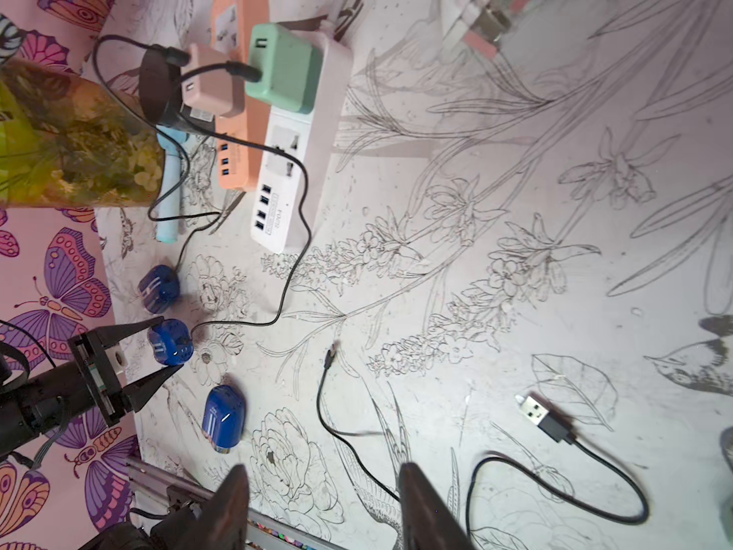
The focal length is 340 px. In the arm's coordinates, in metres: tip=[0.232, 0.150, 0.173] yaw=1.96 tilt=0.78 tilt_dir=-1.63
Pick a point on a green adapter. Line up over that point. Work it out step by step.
Green adapter: pixel (283, 55)
Where the gripper would land: (494, 347)
Offset right in the image ~ -0.118 m
Offset up in the image ~ 0.171 m
Image right, in the arm's axes = (cos(yaw), sin(yaw)) = (cos(1.96), sin(1.96)) = (-0.379, 0.925)
Image up, in the arm's axes = (-sin(yaw), cos(yaw)) = (-0.925, -0.379)
Move = offset right * image right + offset up * image up = -0.118 * (-0.379, 0.925) + 0.171 * (-0.925, -0.379) = (-0.113, -0.174) m
Goal = tip + move = (0.232, 0.150) + (-0.113, -0.174) = (0.119, -0.024) m
Length of the move = sqrt((-0.113)**2 + (-0.174)**2) = 0.207 m
Lined up before the move (within 0.02 m)? 0.207 >= 0.02, so no
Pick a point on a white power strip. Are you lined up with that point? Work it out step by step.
White power strip: pixel (299, 133)
Where the gripper would land: (494, 347)
Offset right in the image ~ -0.142 m
Offset up in the image ~ 0.139 m
Image right, in the arm's axes = (cos(yaw), sin(yaw)) = (cos(1.96), sin(1.96)) = (-0.379, 0.925)
Image up, in the arm's axes = (-sin(yaw), cos(yaw)) = (-0.925, -0.379)
Move = offset right * image right + offset up * image up = -0.142 * (-0.379, 0.925) + 0.139 * (-0.925, -0.379) = (-0.075, -0.184) m
Goal = tip + move = (0.232, 0.150) + (-0.075, -0.184) = (0.157, -0.034) m
Length of the move = sqrt((-0.075)**2 + (-0.184)**2) = 0.199 m
Lined up (within 0.02 m)? 0.199 >= 0.02, so no
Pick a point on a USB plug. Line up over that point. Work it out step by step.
USB plug: pixel (558, 428)
Where the gripper would land: (494, 347)
Offset right in the image ~ 0.039 m
Offset up in the image ~ -0.037 m
Image right, in the arm's axes = (cos(yaw), sin(yaw)) = (cos(1.96), sin(1.96)) = (-0.379, 0.925)
Image up, in the arm's axes = (-sin(yaw), cos(yaw)) = (-0.925, -0.379)
Move = offset right * image right + offset up * image up = 0.039 * (-0.379, 0.925) + (-0.037) * (-0.925, -0.379) = (0.019, 0.050) m
Goal = tip + move = (0.232, 0.150) + (0.019, 0.050) = (0.251, 0.200) m
Length of the move = sqrt(0.019**2 + 0.050**2) = 0.053 m
Lined up before the move (within 0.02 m)? 0.053 >= 0.02, so no
